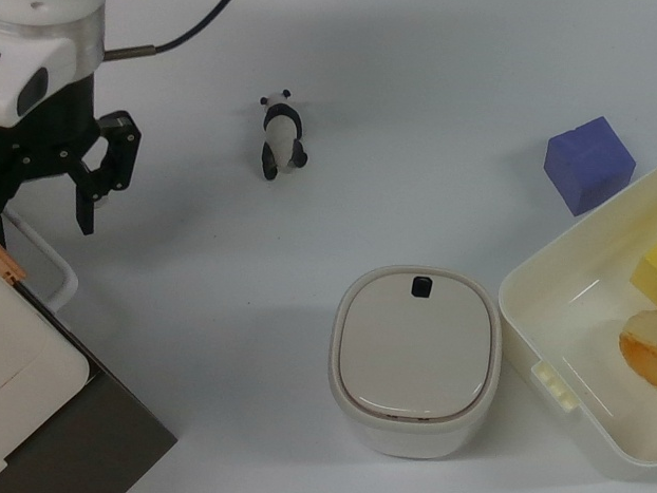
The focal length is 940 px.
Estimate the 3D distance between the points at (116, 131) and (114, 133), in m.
0.002
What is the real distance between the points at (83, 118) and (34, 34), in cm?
9.1
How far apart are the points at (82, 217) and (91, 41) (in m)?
0.197
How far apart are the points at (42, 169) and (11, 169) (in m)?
0.025
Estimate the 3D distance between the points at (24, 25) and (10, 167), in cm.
14.0
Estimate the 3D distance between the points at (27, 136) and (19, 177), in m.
0.056
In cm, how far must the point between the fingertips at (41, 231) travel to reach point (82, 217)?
3.3
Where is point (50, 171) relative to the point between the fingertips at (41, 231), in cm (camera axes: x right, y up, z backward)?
3.0, 4.5, 5.3
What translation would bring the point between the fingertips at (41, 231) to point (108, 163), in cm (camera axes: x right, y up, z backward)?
5.4, 5.4, 0.5
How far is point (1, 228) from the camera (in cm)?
70.2
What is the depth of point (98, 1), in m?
0.588
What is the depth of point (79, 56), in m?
0.596
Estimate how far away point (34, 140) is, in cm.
63.0
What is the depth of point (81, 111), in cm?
63.9
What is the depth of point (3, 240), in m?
0.712
